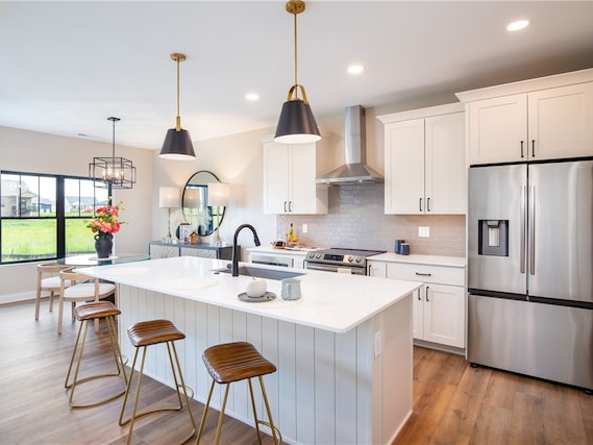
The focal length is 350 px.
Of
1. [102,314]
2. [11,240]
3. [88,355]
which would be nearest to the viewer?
[102,314]

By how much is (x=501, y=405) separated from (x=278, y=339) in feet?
5.56

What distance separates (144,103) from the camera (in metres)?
4.16

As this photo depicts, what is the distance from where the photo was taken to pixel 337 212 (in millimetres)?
4578

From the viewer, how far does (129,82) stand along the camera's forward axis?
3492 mm

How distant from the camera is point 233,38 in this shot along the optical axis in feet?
8.56

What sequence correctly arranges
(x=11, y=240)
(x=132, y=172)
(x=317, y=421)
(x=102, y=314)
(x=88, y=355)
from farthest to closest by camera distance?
(x=132, y=172) > (x=11, y=240) > (x=88, y=355) > (x=102, y=314) > (x=317, y=421)

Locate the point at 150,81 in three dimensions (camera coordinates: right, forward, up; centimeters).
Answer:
(-144, 347, 139)

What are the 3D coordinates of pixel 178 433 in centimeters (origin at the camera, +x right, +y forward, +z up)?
(-72, 216, -129)

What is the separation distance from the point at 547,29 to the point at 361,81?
58.8 inches

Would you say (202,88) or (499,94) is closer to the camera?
(499,94)

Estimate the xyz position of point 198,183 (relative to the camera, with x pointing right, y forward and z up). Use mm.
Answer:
(-1704, 6116, 670)

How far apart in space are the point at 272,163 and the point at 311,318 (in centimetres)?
346

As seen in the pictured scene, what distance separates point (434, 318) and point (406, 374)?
131 centimetres

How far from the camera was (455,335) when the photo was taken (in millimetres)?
3296

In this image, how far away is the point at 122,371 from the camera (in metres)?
3.01

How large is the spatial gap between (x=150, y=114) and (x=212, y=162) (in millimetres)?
1497

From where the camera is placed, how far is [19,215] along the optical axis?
211 inches

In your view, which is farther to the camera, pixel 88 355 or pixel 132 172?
pixel 132 172

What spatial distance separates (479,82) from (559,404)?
2.84 m

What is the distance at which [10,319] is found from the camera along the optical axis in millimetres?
4407

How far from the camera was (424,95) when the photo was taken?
12.6 ft

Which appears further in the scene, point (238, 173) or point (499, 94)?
point (238, 173)
